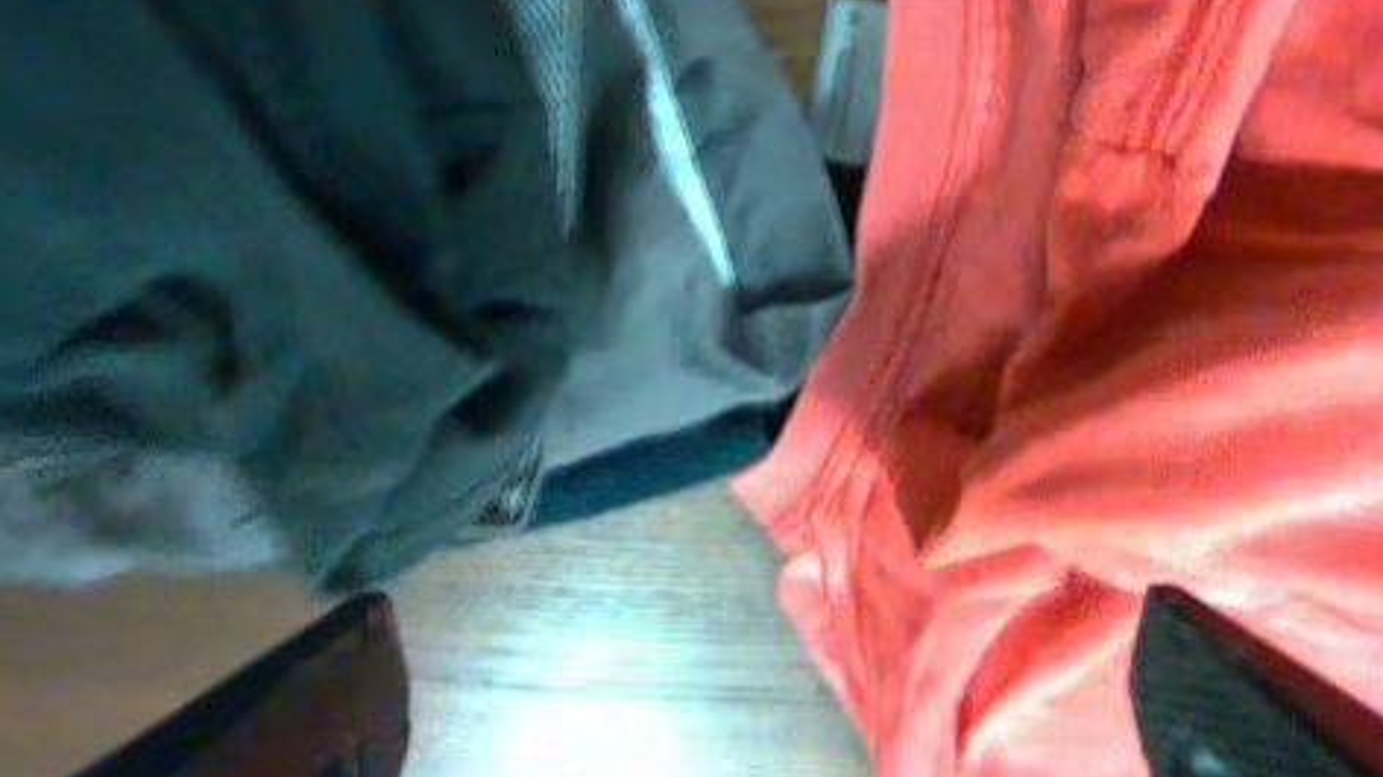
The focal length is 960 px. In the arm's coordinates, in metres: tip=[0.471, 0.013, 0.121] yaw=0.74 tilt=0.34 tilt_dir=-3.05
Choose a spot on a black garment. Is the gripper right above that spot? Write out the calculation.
Black garment: at (203, 247)
Where the gripper would land: (915, 341)
Gap right in the image ≈ -0.121 m
Gap up in the image ≈ 0.023 m
Image right, in the arm's axes = (cos(yaw), sin(yaw)) = (cos(0.74), sin(0.74)) = (0.738, 0.674)
Image up, in the arm's axes = (-sin(yaw), cos(yaw)) = (-0.674, 0.738)
Move = gap right · image right + gap up · image up = -0.121 · (0.738, 0.674) + 0.023 · (-0.674, 0.738) = (-0.105, -0.065) m
Target = tip + move = (0.471, 0.013) + (-0.105, -0.065) = (0.366, -0.052) m
Distance to move = √((-0.105)² + (-0.065)²) = 0.123 m
Lined up (within 0.02 m)? 0.123 ≥ 0.02, so no
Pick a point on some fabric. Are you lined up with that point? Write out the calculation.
Fabric: at (1264, 359)
Where the gripper would land: (915, 341)
Gap right in the image ≈ 0.060 m
Gap up in the image ≈ 0.010 m
Image right, in the arm's axes = (cos(yaw), sin(yaw)) = (cos(0.74), sin(0.74)) = (0.738, 0.674)
Image up, in the arm's axes = (-sin(yaw), cos(yaw)) = (-0.674, 0.738)
Move = gap right · image right + gap up · image up = 0.060 · (0.738, 0.674) + 0.010 · (-0.674, 0.738) = (0.038, 0.048) m
Target = tip + move = (0.471, 0.013) + (0.038, 0.048) = (0.509, 0.061) m
Distance to move = √(0.038² + 0.048²) = 0.061 m
Lined up (within 0.02 m)? 0.061 ≥ 0.02, so no
